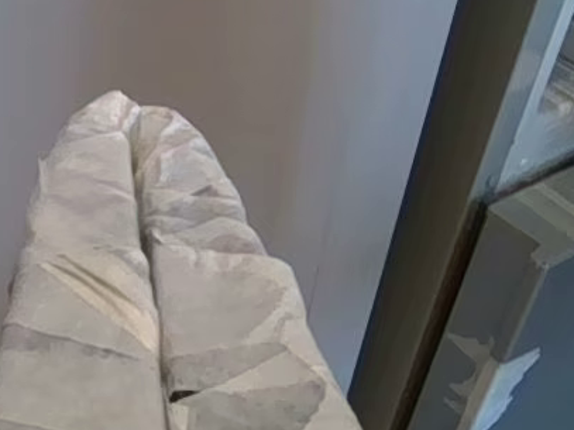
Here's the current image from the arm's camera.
The camera depth at the point at <294, 143> is 56.7 cm.
In camera coordinates, the point at <526, 384> has a depth of 91.4 cm.
The camera depth at the point at <416, 403> is 97.2 cm.
The point at <405, 299> sits 87.8 cm from the camera.
Taking depth into account, the point at <294, 143> and the point at <405, 299> are 34.8 cm apart.
Of the point at <278, 34> and the point at <532, 213>, the camera is closer to the point at <278, 34>.
The point at <468, 117> lies at roughly 72.0 cm from the camera.
